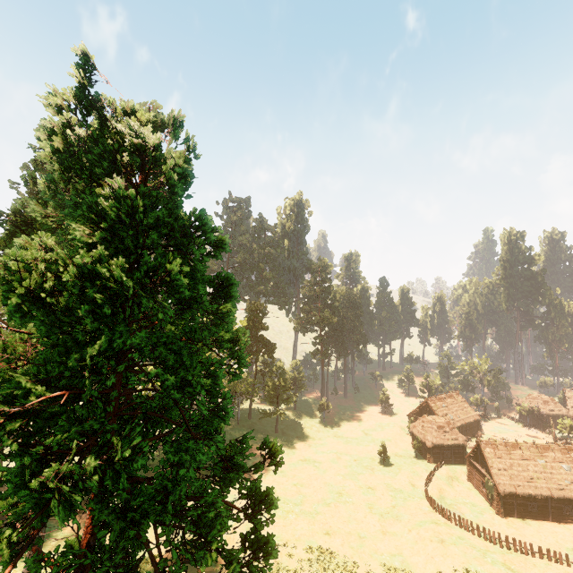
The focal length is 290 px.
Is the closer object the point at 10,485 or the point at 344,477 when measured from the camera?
the point at 10,485

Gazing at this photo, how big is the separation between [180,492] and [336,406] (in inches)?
2815

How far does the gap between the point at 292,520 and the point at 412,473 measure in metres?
22.1

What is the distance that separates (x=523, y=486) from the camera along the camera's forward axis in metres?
37.2

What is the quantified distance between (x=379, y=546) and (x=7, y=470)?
37284 millimetres

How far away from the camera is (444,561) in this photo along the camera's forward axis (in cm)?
2703

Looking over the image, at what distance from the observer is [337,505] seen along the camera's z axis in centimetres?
3697

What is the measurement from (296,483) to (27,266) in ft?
151

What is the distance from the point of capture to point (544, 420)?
6197 cm

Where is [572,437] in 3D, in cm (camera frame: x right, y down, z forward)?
(5941, 3133, 5950)

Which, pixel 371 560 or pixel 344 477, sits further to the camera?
pixel 344 477

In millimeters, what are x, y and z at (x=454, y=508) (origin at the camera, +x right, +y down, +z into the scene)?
(22614, 29850, 38594)

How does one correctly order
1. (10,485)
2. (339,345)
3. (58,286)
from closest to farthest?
1. (10,485)
2. (58,286)
3. (339,345)

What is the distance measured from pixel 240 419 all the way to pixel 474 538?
40337 millimetres

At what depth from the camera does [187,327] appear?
9930 millimetres

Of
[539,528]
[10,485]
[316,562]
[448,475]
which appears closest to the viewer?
[10,485]

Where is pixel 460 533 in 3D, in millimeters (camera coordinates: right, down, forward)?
(18776, 26595, 30891)

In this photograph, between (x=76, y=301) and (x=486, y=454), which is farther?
(x=486, y=454)

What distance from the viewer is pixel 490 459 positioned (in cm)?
3975

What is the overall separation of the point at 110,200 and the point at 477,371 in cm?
9583

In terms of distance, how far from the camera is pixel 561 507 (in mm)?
36312

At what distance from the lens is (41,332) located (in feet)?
21.5

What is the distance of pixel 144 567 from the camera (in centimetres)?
2641
